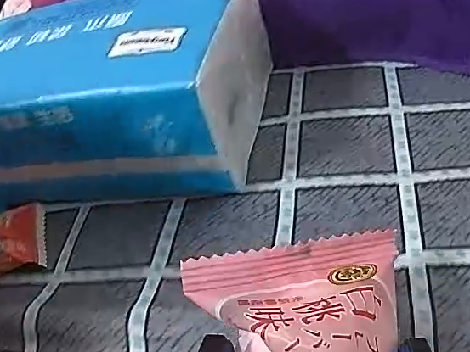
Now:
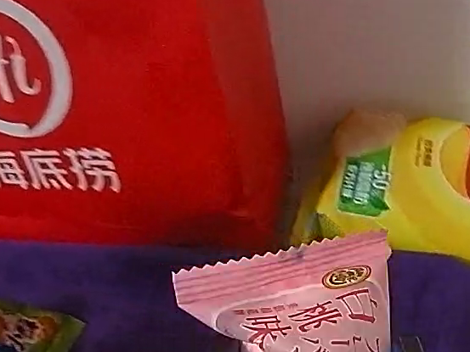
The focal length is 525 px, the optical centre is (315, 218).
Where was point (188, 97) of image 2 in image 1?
out of view
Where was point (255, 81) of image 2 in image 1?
out of view
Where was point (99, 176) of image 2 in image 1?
out of view
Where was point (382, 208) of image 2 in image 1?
out of view
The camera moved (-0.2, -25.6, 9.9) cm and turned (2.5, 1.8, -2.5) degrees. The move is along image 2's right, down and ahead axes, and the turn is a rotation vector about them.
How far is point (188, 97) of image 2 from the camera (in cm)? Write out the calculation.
Same point in image 1: out of view, so can't triangulate
Depth ≈ 21.0 cm
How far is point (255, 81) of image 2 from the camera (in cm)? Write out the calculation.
Same point in image 1: out of view, so can't triangulate
Depth ≈ 26.5 cm
